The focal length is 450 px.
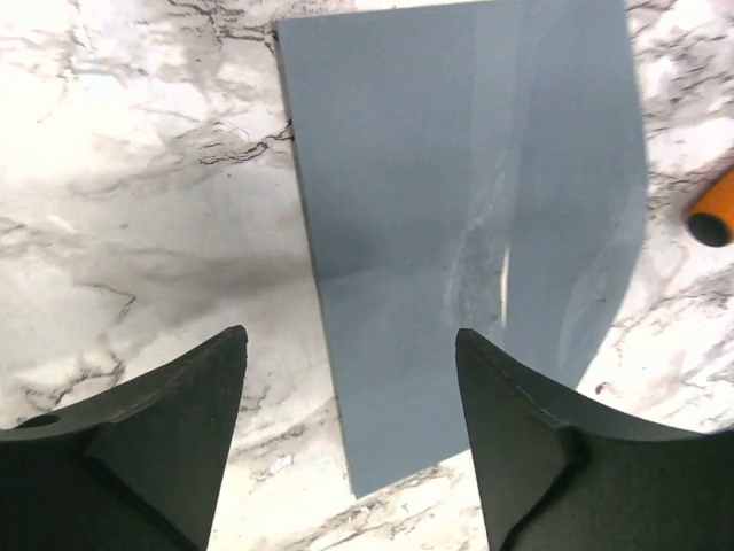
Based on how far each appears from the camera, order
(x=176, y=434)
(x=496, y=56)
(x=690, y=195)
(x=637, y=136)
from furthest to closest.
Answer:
(x=690, y=195), (x=637, y=136), (x=496, y=56), (x=176, y=434)

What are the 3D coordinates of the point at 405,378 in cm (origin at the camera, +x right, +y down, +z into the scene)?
(1.6, 4.6, 21.4)

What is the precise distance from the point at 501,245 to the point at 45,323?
17.6 cm

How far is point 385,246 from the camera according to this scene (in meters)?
0.177

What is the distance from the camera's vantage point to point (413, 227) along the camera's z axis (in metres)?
0.178

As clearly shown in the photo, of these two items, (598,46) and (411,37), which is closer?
(411,37)

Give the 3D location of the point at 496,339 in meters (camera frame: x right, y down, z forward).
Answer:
(0.063, 0.029, 0.227)

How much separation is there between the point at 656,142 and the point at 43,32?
9.32 inches

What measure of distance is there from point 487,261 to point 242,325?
10.9cm

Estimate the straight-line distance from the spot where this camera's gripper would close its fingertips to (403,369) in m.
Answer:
0.069

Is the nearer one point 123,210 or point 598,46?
point 123,210

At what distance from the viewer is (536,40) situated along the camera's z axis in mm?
163

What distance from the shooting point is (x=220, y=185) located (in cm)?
14.4

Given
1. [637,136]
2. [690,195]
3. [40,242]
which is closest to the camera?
[40,242]

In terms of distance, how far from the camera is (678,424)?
356 mm

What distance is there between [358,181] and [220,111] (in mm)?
51

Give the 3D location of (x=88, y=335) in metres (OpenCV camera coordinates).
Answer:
(-0.094, 0.018, 0.149)

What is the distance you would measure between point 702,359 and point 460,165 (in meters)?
0.273

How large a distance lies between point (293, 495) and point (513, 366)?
0.161 m

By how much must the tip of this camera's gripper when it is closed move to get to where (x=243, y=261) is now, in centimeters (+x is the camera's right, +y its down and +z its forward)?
(-3.8, -2.6, 0.9)

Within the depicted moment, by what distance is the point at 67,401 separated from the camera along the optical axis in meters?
0.156

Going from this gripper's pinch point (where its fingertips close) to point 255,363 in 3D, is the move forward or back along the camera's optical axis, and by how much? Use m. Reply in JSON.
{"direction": "forward", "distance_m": 0.030}

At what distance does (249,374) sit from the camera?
18.0 cm

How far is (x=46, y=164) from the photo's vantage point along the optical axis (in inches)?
4.88

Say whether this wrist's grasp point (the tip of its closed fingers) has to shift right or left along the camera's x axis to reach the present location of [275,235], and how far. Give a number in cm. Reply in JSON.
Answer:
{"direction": "left", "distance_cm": 2.7}

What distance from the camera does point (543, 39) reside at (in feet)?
0.538
